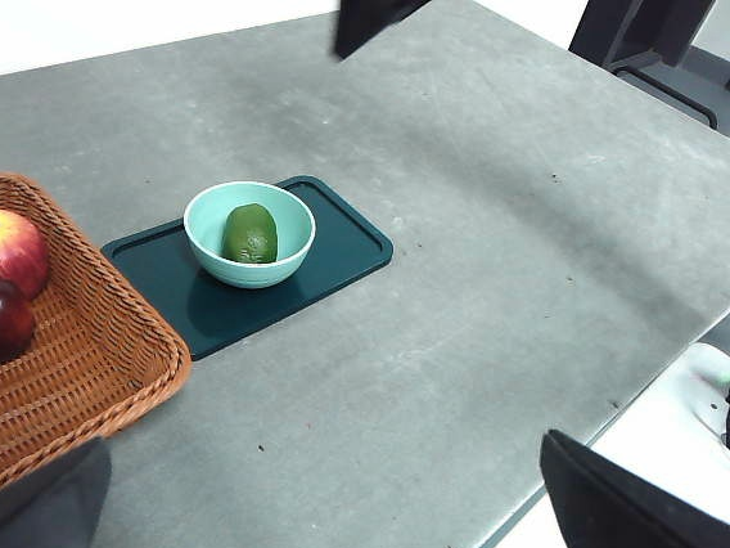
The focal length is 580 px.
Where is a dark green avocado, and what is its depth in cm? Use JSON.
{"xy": [248, 233], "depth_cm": 54.1}
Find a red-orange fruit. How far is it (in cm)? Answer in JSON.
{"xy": [0, 248], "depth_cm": 45.3}
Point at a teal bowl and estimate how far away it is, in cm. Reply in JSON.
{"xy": [201, 212], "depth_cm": 54.6}
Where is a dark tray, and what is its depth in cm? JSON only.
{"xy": [343, 243], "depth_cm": 61.8}
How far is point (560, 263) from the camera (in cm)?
65.0
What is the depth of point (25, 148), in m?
0.66
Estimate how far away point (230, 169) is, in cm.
68.4
